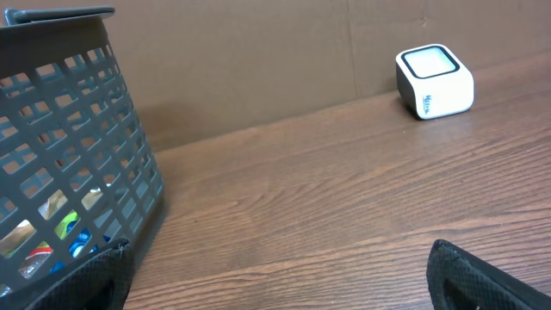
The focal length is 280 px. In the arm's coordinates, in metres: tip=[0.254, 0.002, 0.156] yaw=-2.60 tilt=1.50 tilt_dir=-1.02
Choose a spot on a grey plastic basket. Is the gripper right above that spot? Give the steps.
Grey plastic basket: pixel (75, 149)
Going straight down, the gripper lands: below the picture
Offset right in the picture ≈ -0.198 m
Offset up in the picture ≈ 0.167 m
Picture right, in the arm's axes = (cos(yaw), sin(yaw)) = (cos(-2.60), sin(-2.60)) = (-0.857, -0.516)
Picture up, in the arm's axes = (-sin(yaw), cos(yaw)) = (0.516, -0.857)
Move = offset right × picture right + offset up × picture up = -0.198 × (-0.857, -0.516) + 0.167 × (0.516, -0.857) = (0.256, -0.041) m
Target = tip + move = (0.254, 0.002) + (0.256, -0.041) = (0.510, -0.039) m
Length of the move = √(0.256² + (-0.041)²) = 0.259 m
Lined up (within 0.02 m)? 0.259 ≥ 0.02, so no
